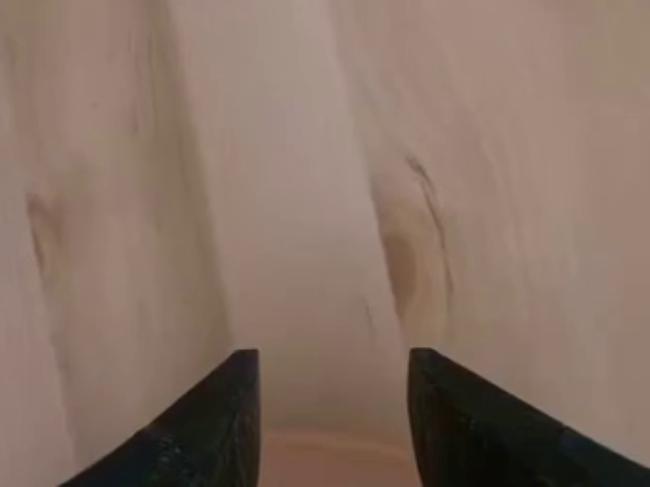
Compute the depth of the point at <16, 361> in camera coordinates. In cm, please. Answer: 16.8 cm.
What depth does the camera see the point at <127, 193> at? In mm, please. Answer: It's 171 mm away.
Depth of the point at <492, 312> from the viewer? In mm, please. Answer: The point at <492, 312> sits about 165 mm away.
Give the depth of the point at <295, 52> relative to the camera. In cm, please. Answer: The point at <295, 52> sits about 16.9 cm away.
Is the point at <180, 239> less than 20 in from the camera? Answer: yes
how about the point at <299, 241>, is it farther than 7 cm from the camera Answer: yes
